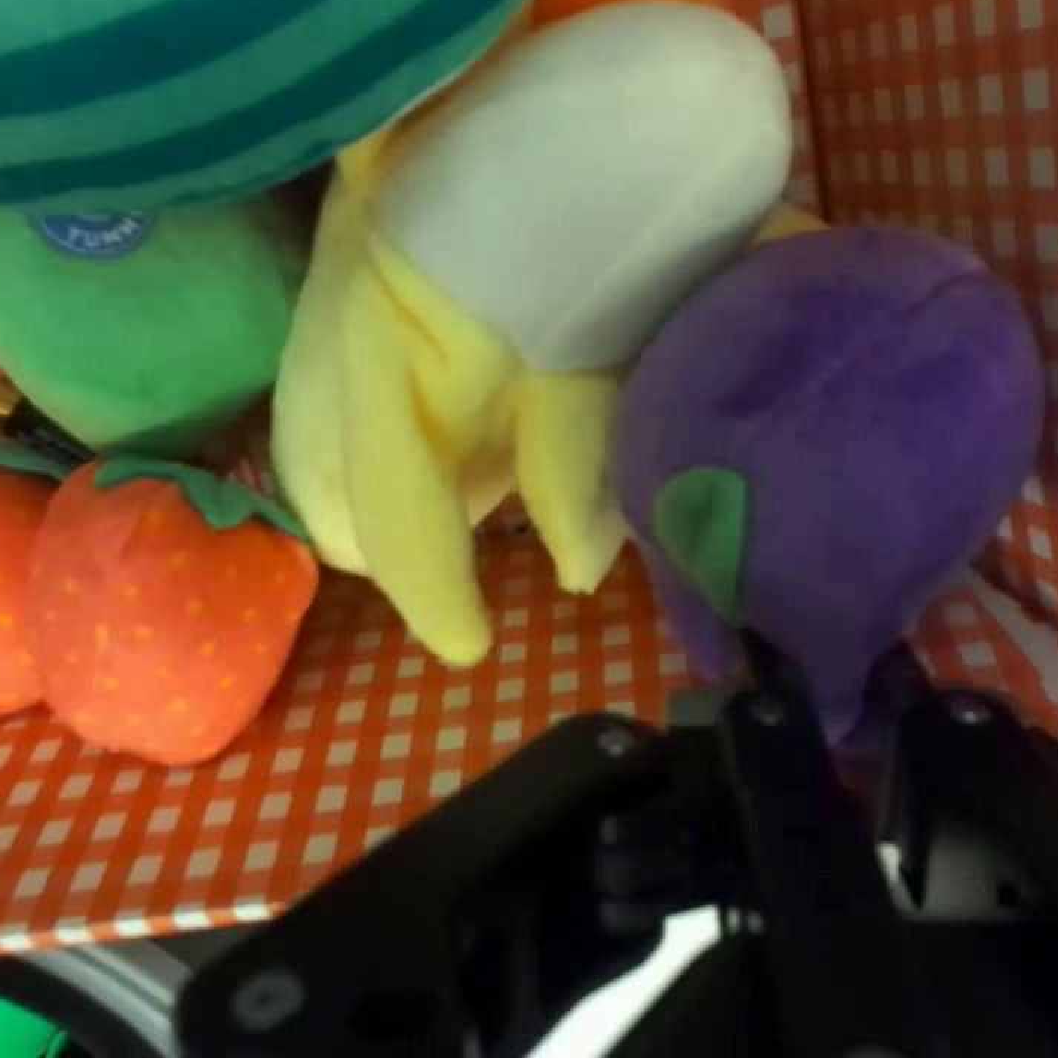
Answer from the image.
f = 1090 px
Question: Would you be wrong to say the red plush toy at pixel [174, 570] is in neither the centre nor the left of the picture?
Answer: yes

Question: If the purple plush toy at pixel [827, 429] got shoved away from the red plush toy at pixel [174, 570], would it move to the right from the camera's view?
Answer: yes

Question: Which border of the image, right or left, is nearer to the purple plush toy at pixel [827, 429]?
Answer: right

